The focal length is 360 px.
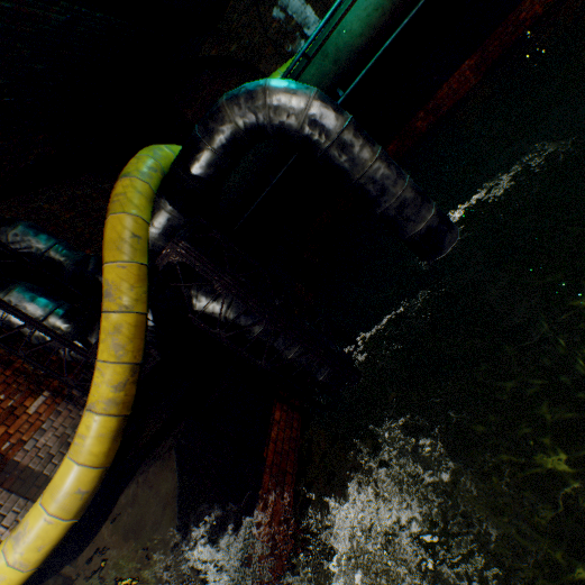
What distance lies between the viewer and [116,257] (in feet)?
11.8

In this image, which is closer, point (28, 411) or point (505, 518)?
point (28, 411)

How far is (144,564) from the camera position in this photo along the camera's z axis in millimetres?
2999

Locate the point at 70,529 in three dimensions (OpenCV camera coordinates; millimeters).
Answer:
(-2042, 2183, 3416)

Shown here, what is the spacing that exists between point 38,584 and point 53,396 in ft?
7.22

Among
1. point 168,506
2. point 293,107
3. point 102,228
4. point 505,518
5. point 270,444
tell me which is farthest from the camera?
point 102,228

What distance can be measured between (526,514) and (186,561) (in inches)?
199

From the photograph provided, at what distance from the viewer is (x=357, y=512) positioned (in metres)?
4.42

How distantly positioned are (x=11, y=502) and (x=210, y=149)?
14.9ft

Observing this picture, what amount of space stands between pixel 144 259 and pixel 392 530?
3298mm

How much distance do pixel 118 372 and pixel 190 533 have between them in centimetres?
155

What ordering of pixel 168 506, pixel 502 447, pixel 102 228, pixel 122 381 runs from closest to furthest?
1. pixel 168 506
2. pixel 122 381
3. pixel 502 447
4. pixel 102 228

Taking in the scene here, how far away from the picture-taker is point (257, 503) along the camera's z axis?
361 centimetres

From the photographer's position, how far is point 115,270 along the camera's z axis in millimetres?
3587

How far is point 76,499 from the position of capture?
3.36m

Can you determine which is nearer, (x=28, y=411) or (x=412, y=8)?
(x=28, y=411)

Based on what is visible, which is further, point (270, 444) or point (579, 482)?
point (579, 482)

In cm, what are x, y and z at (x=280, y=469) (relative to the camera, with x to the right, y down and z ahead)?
(-13, 200, 407)

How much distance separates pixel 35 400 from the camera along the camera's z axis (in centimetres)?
507

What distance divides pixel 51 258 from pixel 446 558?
7.01m

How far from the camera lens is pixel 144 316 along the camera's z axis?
145 inches

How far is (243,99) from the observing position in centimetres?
399

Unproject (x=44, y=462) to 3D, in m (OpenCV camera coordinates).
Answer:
(-3.10, 2.13, 4.67)
